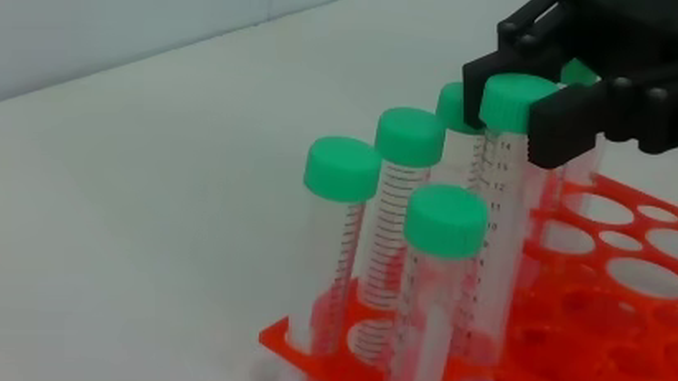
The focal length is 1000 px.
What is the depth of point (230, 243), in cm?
45.2
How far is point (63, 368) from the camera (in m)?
0.36
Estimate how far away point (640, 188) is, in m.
0.56
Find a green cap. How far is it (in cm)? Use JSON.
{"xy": [446, 223], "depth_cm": 25.1}
